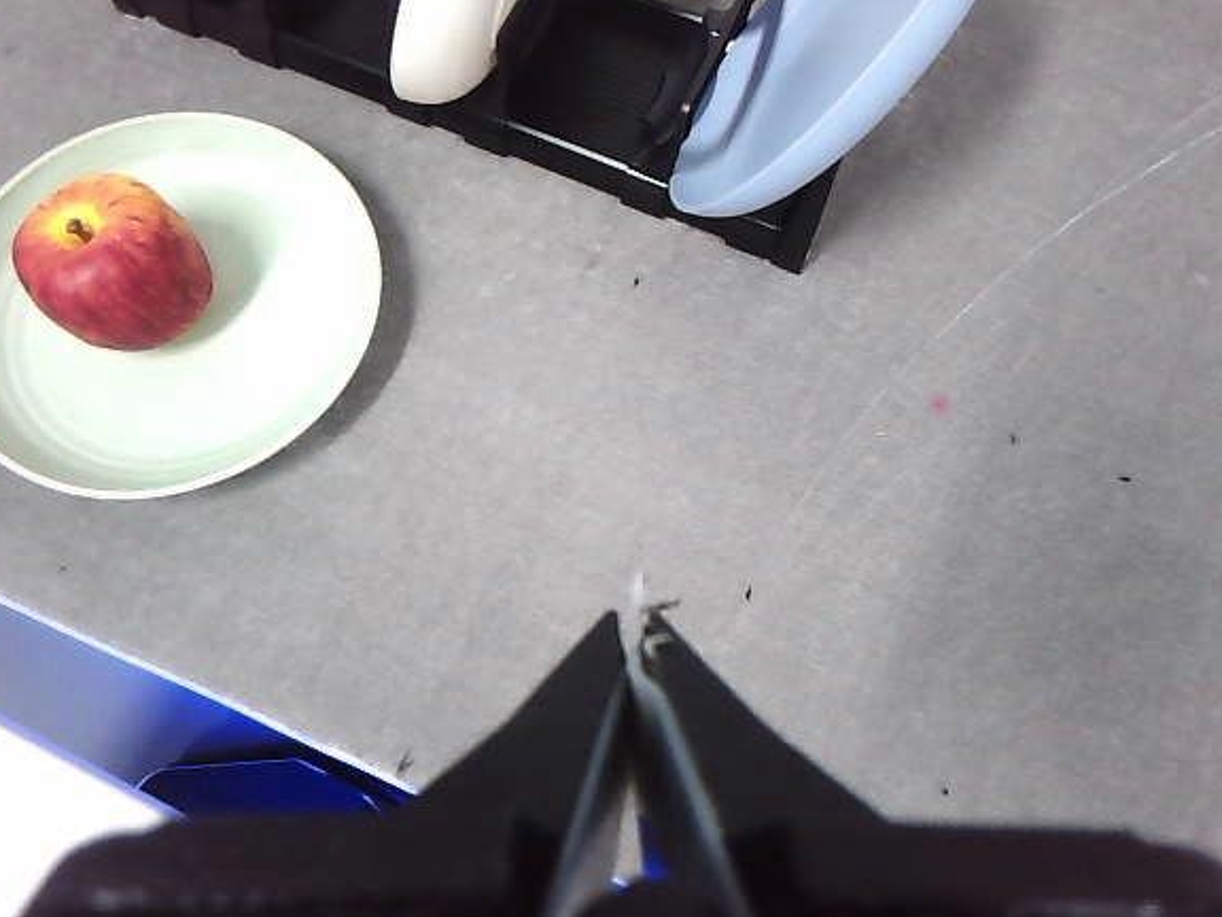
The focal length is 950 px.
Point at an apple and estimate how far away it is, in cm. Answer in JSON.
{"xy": [115, 262], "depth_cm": 39.8}
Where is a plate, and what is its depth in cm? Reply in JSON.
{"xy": [259, 351], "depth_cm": 45.5}
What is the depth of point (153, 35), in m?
0.518
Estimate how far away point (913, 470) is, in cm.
44.9
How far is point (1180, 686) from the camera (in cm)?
41.9
